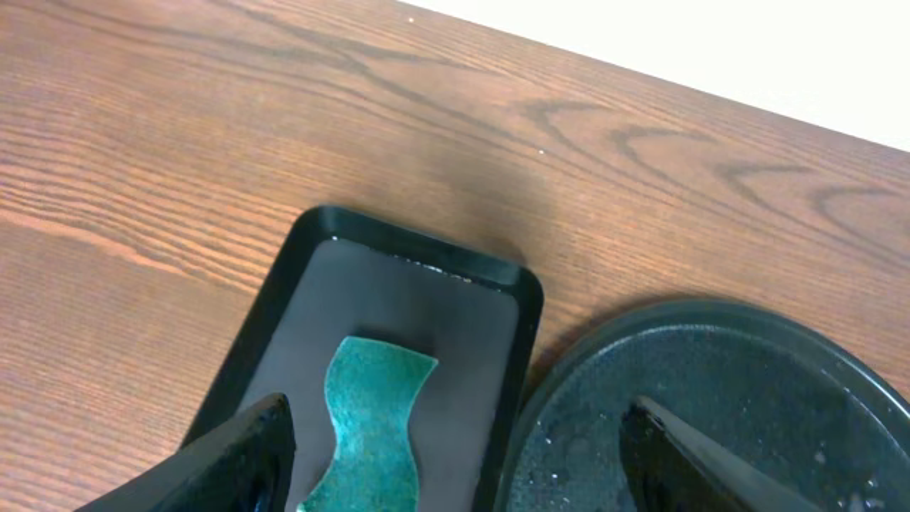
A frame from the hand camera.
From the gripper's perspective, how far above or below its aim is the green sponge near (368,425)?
15.3 centimetres down
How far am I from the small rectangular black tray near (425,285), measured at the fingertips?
27.0 centimetres
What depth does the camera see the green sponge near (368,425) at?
29.3 centimetres
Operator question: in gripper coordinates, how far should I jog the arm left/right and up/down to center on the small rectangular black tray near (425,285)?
2.5 centimetres left, 10.8 centimetres down
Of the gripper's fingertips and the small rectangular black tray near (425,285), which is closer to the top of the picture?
the small rectangular black tray near (425,285)
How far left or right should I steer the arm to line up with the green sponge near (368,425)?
5.6 centimetres left
